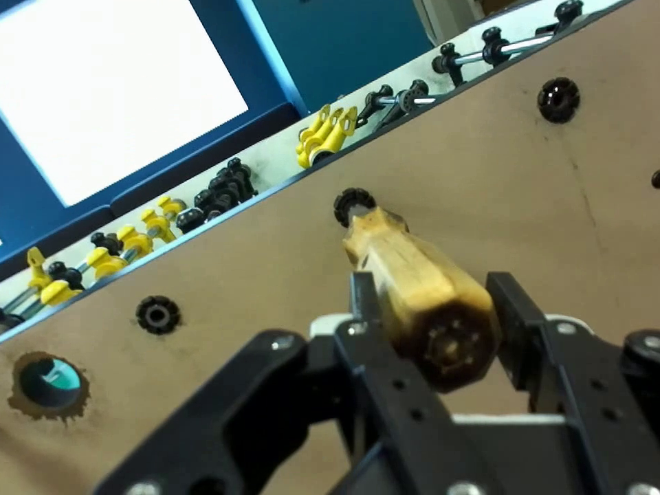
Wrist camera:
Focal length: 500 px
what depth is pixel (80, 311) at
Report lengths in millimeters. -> 320 millimeters
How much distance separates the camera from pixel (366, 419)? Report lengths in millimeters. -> 102 millimeters
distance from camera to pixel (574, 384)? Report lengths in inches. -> 3.8 inches
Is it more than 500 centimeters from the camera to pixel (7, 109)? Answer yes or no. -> No
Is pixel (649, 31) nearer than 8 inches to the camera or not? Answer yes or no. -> No
